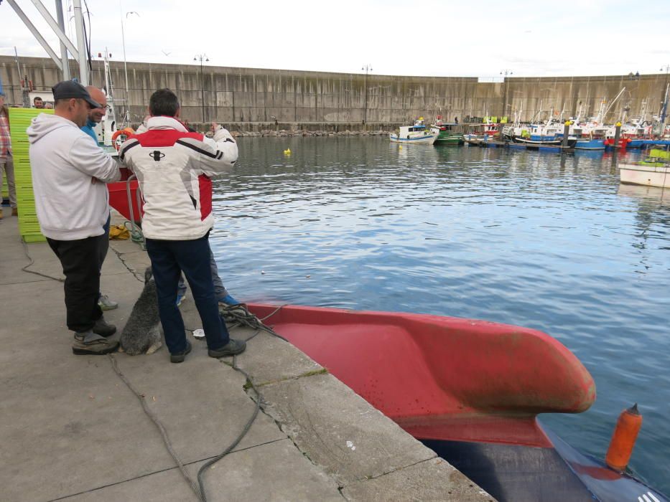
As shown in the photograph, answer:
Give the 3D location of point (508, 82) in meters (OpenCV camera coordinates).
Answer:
(26.04, -25.24, 73.69)

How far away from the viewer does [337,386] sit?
3.44m

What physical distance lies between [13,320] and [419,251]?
8.39 metres

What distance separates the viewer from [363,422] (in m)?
2.98

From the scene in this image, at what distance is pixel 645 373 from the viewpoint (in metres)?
5.94

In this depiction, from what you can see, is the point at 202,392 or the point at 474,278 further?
the point at 474,278

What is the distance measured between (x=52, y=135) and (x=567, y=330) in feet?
22.2

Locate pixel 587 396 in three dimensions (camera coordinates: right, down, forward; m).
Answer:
(1.76, 1.02, 3.43)

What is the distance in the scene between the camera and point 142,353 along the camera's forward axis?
3908mm

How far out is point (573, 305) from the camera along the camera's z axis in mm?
8055

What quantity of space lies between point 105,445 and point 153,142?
1.91m

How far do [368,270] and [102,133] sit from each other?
12.8 meters

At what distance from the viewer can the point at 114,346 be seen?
389 cm

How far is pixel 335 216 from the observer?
1514cm

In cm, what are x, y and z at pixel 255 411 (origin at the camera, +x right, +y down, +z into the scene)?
(-49, 99, 304)

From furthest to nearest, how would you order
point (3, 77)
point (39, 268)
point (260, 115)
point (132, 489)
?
point (260, 115) > point (3, 77) > point (39, 268) > point (132, 489)

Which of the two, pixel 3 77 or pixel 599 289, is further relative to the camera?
pixel 3 77

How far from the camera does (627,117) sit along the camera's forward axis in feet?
229

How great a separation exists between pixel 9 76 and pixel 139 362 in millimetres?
60660

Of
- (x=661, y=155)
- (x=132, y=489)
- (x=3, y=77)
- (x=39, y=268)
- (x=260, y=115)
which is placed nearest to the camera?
(x=132, y=489)

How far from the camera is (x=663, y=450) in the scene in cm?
454

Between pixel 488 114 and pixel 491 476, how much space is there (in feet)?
254

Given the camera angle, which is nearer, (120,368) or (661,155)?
(120,368)
